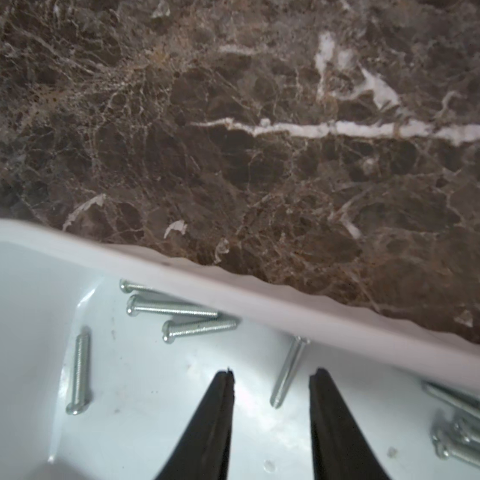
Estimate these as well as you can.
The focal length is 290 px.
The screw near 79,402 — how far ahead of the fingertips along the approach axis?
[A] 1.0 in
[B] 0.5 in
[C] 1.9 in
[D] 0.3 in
[A]
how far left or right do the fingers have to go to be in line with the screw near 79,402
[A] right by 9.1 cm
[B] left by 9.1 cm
[B]
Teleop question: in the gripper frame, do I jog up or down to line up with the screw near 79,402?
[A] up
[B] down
[B]
